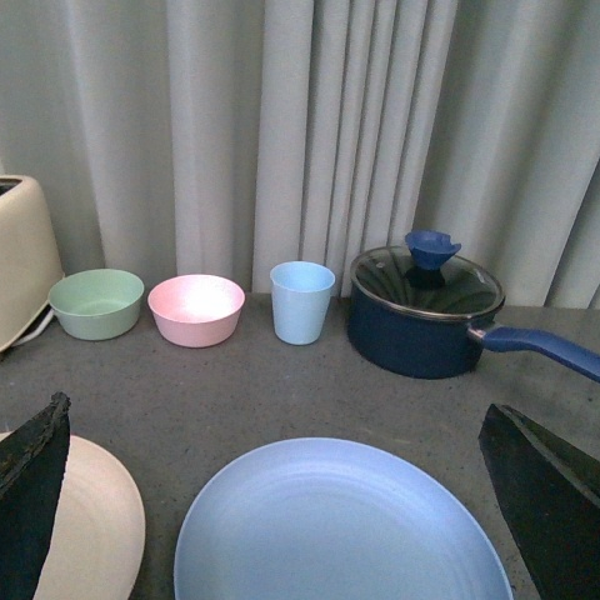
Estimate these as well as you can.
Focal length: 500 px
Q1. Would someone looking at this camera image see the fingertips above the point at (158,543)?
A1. Yes

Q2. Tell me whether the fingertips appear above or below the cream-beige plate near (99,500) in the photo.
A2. Above

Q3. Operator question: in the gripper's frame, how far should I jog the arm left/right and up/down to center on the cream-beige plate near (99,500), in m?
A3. 0.111 meters to the left, 0.258 meters down

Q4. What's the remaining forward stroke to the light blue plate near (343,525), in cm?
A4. About 17.2 centimeters

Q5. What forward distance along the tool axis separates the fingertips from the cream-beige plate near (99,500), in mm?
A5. About 184 millimeters

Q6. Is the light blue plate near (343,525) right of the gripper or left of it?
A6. Right

